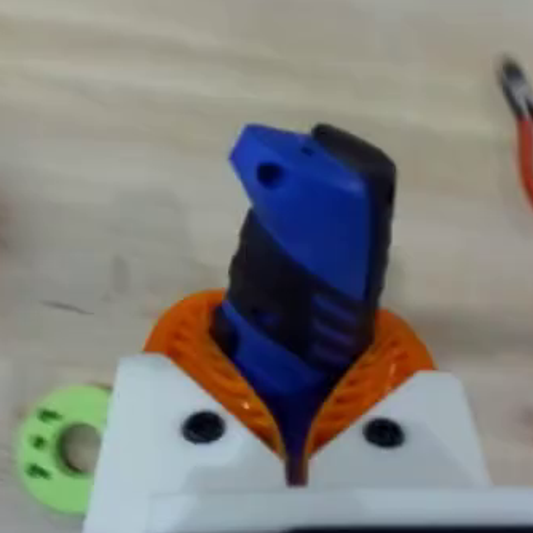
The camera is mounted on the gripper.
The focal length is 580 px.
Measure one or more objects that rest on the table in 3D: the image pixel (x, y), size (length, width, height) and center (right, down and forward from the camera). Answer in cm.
- green plastic ring: [42, 468]; [8.8, 6.0, 2.2]; [-14.9, 12.9, 42.9] cm

